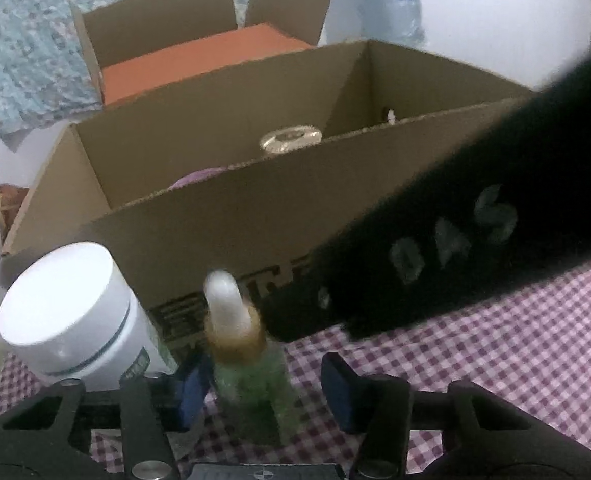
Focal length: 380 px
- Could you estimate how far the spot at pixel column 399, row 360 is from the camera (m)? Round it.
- Roughly 0.19 meters.
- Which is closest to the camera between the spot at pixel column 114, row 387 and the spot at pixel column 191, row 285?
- The spot at pixel column 114, row 387 is closer to the camera.
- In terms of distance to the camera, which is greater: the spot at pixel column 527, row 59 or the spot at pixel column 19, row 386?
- The more distant is the spot at pixel column 527, row 59.
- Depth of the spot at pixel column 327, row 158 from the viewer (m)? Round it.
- Looks like 0.16 meters.
